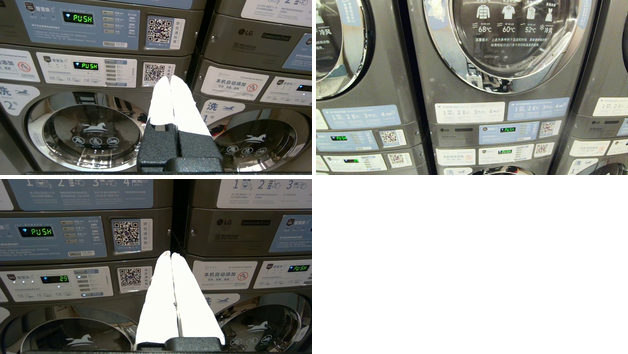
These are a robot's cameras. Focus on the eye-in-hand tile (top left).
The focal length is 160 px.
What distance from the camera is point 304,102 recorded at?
0.55m

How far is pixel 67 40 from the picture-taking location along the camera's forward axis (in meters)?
0.41

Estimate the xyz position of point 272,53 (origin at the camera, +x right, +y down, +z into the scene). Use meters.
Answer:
(0.325, -0.096, 0.445)

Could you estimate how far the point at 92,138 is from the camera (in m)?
0.69

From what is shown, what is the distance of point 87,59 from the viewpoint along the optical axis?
1.486 ft

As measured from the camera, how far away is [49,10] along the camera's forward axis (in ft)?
1.22

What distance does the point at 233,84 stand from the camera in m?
0.52

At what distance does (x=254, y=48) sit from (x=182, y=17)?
21.9cm

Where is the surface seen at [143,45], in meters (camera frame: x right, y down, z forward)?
(-0.038, -0.118, 0.444)

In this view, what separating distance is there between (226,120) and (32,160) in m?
1.01

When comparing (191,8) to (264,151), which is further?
(264,151)

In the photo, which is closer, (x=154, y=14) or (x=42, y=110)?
(x=154, y=14)

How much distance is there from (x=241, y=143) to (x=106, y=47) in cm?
69.9

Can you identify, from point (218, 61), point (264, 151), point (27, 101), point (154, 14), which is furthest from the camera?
point (264, 151)

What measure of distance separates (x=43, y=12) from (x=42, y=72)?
0.18 meters

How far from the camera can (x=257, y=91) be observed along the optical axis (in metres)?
0.53

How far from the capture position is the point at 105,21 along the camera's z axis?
0.40 metres

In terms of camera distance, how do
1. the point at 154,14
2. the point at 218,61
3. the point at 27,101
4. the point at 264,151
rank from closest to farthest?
the point at 154,14 < the point at 218,61 < the point at 27,101 < the point at 264,151

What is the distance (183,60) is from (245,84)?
0.22m

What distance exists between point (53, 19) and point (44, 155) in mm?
642

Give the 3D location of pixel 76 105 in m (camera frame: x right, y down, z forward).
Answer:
(-0.295, 0.065, 0.580)

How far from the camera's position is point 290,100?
1.790 ft
